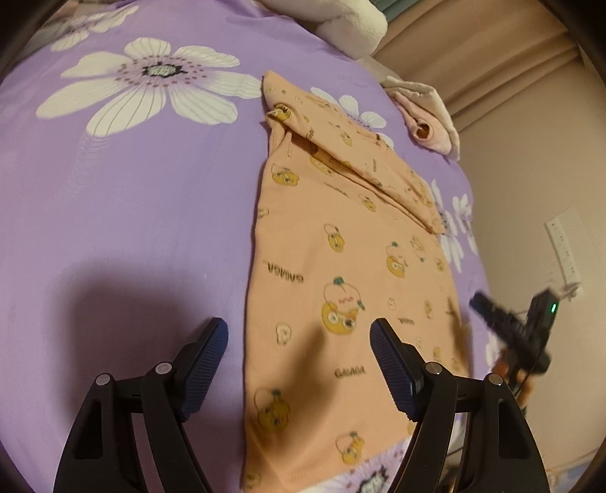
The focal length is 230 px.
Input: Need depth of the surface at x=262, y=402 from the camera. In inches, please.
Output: About 4.2in.
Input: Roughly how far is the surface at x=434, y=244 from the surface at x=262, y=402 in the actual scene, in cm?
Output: I'd say 35.9cm.
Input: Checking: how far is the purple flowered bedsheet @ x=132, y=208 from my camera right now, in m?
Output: I'd estimate 0.107m.
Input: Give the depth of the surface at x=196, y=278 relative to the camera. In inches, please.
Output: The surface at x=196, y=278 sits about 4.6in away.
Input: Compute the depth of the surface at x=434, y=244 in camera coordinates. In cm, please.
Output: Maybe 34.9cm.
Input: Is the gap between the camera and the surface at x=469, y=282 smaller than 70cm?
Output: yep
